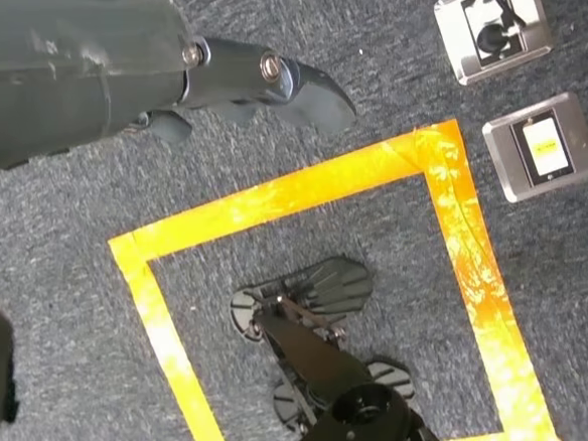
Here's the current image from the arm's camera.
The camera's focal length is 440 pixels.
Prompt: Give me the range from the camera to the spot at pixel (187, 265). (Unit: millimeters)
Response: roughly 597 millimeters

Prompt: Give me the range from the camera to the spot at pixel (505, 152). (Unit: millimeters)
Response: roughly 512 millimeters

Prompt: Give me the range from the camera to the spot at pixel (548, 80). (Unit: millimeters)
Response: roughly 494 millimeters

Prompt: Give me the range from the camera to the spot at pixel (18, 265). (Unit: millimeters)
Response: roughly 636 millimeters

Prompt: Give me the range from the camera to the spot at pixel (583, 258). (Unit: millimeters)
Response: roughly 536 millimeters

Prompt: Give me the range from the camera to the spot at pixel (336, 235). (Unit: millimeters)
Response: roughly 559 millimeters

